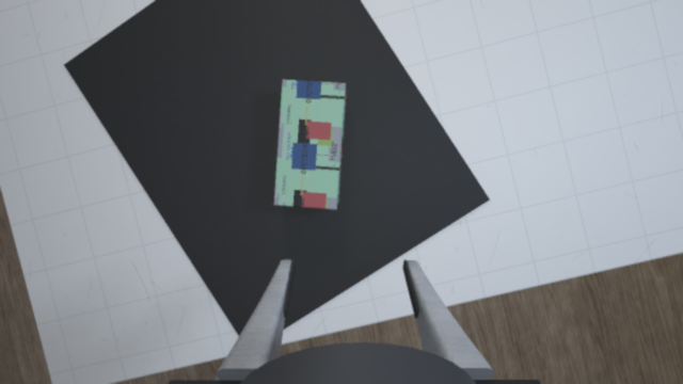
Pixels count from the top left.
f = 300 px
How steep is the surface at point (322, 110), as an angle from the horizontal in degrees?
About 0°.

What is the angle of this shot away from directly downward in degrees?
About 3°.

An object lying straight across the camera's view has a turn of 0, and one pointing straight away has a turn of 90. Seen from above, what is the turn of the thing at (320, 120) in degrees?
About 86°.

